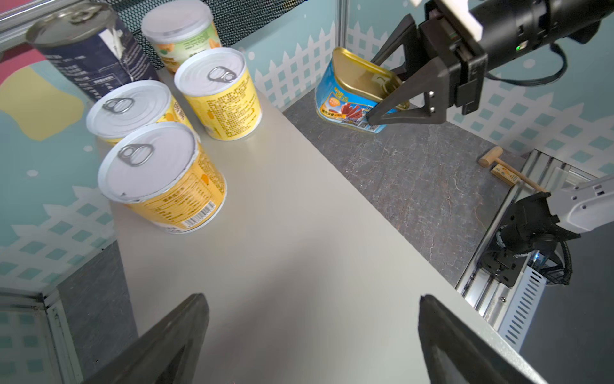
To center the white-lidded yellow can at (158, 173) on the tool axis, the gripper moves 11 cm to the left and 2 cm up.
To face the navy can at (82, 37) head-on, the hand should translate 20 cm to the left and 11 cm up.
The camera is separated from the navy can at (82, 37) by 19 cm.
